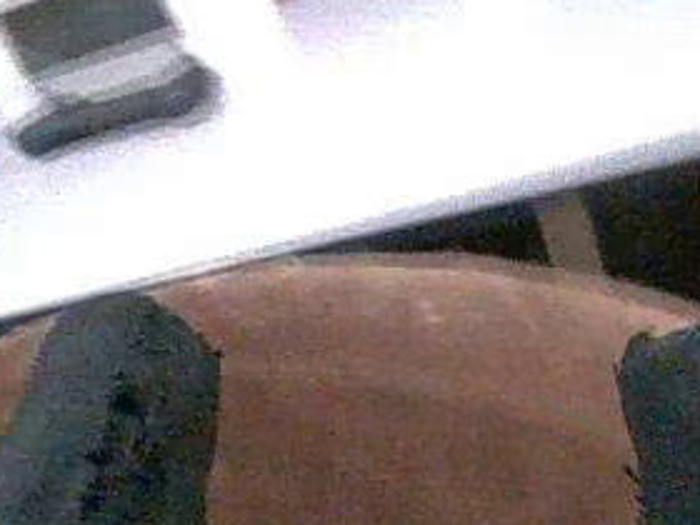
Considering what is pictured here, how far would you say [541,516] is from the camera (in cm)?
38.9

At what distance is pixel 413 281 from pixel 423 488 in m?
0.118

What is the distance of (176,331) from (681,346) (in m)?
0.047

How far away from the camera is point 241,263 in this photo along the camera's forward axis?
60.0 cm

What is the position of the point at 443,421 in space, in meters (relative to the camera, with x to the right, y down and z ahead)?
(0.039, 0.067, 0.428)

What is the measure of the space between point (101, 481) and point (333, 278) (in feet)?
1.513

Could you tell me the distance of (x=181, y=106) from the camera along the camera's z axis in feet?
2.934

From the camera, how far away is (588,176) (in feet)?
1.788

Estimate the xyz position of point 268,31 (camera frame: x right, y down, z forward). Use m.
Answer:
(-0.086, -0.242, 1.070)

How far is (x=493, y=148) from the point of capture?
615mm

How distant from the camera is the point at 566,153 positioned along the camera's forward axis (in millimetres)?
574

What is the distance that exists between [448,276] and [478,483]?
12.5 centimetres

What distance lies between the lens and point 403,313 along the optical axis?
1.576ft

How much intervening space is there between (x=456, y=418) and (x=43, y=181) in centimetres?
57.7

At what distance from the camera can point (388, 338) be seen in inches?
18.47

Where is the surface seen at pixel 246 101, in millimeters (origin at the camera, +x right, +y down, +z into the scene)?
(-90, -138, 879)

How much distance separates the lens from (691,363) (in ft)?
0.300

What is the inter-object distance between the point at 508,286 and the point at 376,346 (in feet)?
0.228
